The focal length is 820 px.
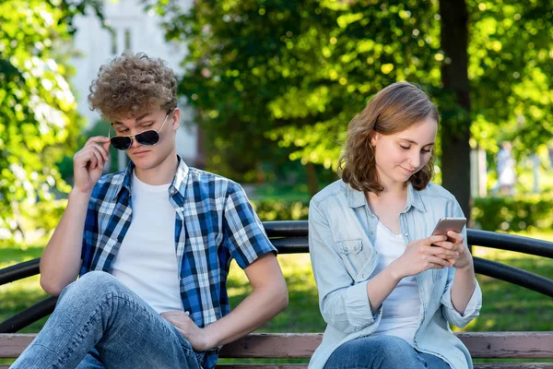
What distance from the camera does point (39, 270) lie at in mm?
3271

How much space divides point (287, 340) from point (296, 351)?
0.17 ft

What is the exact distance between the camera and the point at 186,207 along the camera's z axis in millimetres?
3119

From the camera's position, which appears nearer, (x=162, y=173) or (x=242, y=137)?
(x=162, y=173)

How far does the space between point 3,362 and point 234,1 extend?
6.27m

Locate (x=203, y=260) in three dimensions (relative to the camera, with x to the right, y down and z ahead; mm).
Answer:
(-274, 285, 3053)

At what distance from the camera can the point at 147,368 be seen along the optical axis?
9.05ft

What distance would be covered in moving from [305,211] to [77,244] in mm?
16685

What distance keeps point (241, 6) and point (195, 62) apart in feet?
4.26

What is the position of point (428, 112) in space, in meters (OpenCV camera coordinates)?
(0.53, -0.25, 2.87)

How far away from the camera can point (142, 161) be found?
3127mm

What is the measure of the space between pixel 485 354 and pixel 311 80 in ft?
26.9

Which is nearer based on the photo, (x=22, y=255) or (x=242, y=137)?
(x=22, y=255)

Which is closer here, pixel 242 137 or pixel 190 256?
pixel 190 256

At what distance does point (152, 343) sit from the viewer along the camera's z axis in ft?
8.93

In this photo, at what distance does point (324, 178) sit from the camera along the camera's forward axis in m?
26.4

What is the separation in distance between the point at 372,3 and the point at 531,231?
1021 cm

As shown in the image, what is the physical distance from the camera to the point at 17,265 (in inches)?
130

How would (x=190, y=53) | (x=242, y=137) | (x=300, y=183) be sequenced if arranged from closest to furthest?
(x=190, y=53) < (x=242, y=137) < (x=300, y=183)

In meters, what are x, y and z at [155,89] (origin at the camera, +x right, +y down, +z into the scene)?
(-0.45, -0.35, 3.06)

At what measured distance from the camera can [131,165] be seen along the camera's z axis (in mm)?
3275

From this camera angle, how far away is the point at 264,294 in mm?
2998

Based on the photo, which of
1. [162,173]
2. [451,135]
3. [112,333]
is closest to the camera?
[112,333]
